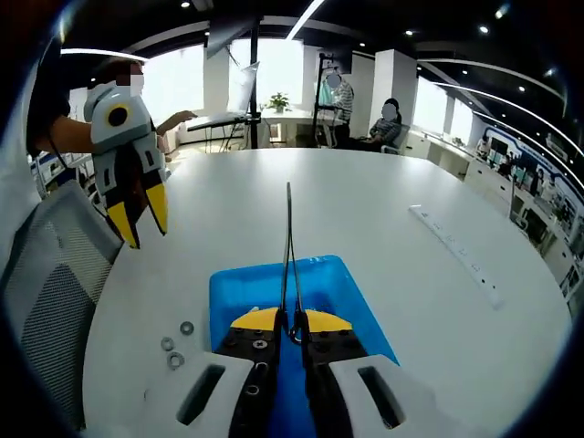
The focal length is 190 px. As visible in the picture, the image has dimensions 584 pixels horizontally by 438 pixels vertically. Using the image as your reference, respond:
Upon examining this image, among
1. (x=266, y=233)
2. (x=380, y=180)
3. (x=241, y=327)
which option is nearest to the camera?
(x=241, y=327)

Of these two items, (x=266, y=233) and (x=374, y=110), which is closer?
(x=266, y=233)

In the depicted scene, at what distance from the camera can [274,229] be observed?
0.963 feet

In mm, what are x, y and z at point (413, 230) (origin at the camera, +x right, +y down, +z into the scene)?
(223, 13, 309)

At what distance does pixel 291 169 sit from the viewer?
1.665 feet

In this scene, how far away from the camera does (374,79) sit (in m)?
3.19

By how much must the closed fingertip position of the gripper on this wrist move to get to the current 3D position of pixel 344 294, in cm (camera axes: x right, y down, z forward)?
(4.2, 0.3, 3.7)

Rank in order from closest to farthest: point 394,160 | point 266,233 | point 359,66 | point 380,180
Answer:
1. point 266,233
2. point 380,180
3. point 394,160
4. point 359,66

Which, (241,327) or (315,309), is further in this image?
(315,309)

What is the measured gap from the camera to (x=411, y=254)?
259 mm

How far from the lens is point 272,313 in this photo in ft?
0.33

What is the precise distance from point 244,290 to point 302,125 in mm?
2858

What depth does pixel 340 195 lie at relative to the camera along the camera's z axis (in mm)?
397

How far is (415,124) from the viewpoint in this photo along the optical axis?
3483 mm

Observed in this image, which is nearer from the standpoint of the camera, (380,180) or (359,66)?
(380,180)

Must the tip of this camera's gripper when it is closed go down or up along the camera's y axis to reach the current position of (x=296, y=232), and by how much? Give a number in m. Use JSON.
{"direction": "up", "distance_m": 0.048}

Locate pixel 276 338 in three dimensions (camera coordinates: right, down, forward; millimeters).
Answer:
(-8, 53, 77)

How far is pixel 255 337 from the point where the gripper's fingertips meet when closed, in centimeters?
5.5

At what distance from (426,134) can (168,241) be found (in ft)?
11.80

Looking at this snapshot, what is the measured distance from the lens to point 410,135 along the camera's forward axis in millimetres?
2729

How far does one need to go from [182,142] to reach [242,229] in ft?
14.95

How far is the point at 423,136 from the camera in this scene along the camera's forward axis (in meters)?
2.42

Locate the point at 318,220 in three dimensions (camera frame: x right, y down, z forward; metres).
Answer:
(0.042, -0.005, 0.319)

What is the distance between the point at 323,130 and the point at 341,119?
0.26 m

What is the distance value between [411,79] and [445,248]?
4.66m

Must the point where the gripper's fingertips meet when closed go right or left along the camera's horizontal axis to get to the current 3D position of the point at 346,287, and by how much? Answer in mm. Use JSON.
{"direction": "right", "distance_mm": 43}

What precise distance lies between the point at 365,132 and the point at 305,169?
13.896 ft
